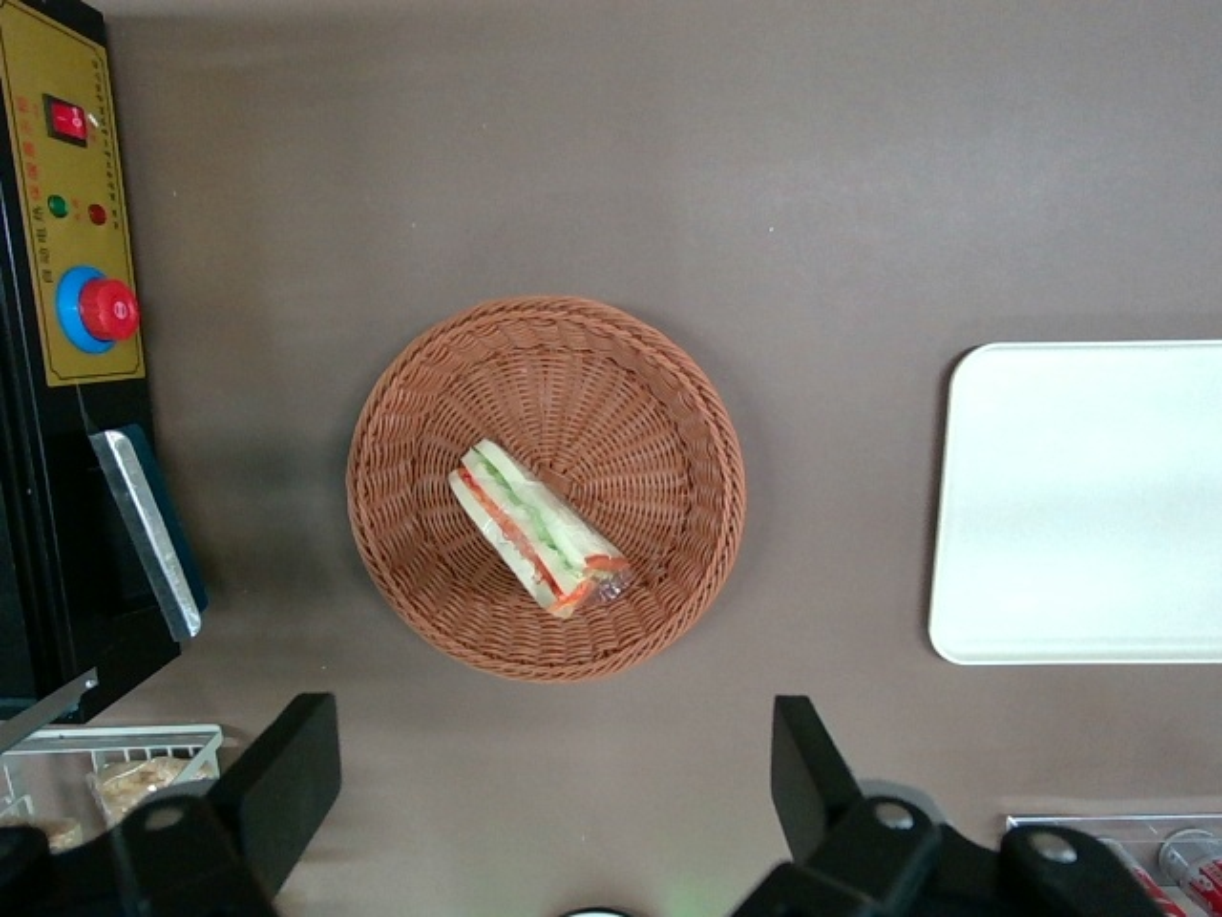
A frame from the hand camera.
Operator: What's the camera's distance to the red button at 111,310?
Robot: Around 0.505 m.
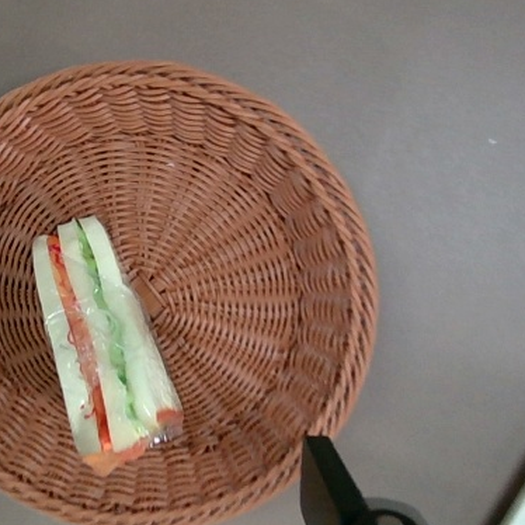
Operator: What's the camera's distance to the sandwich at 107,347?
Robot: Around 0.289 m.
